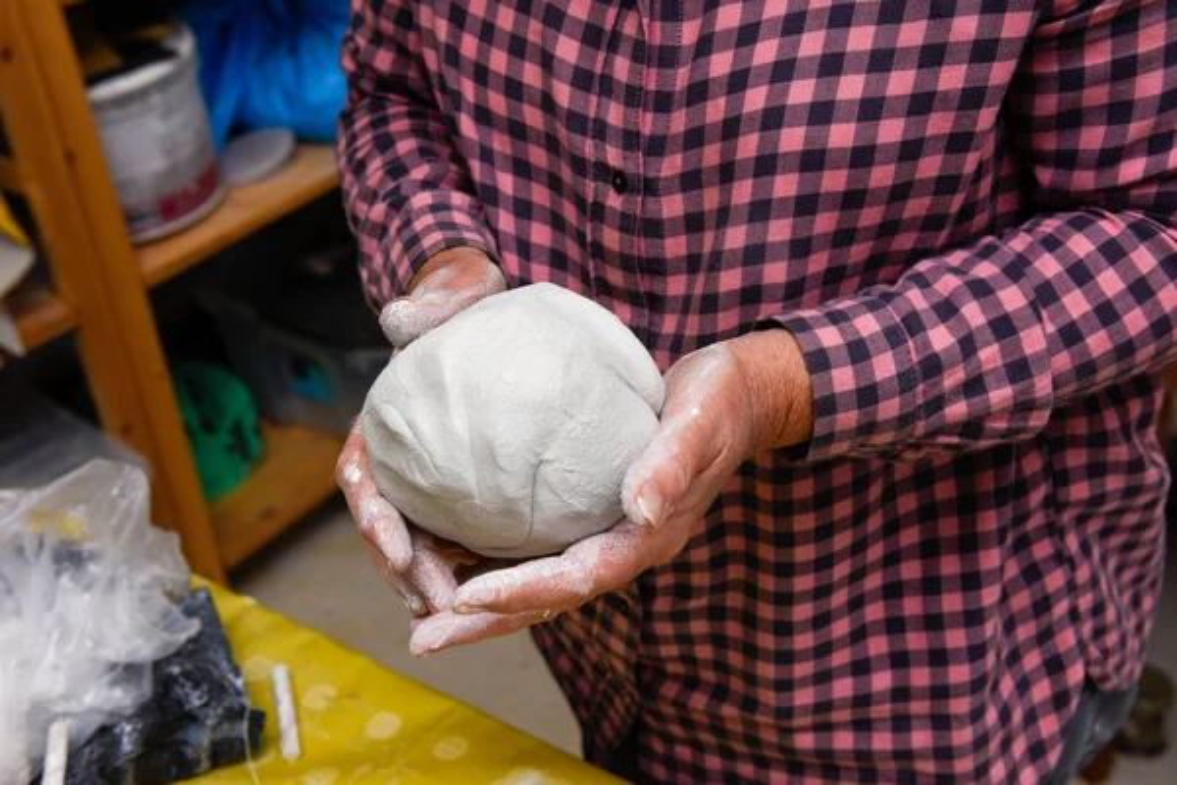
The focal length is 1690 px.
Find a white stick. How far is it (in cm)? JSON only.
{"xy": [287, 713], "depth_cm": 117.1}
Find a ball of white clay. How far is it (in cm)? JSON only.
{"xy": [514, 420], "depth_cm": 102.6}
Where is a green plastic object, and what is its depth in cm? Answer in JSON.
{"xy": [218, 426], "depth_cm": 203.1}
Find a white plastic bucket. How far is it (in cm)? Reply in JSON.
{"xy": [159, 142], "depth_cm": 165.9}
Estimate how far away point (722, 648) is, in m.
1.16
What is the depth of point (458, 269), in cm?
110.8
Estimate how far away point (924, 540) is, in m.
1.12
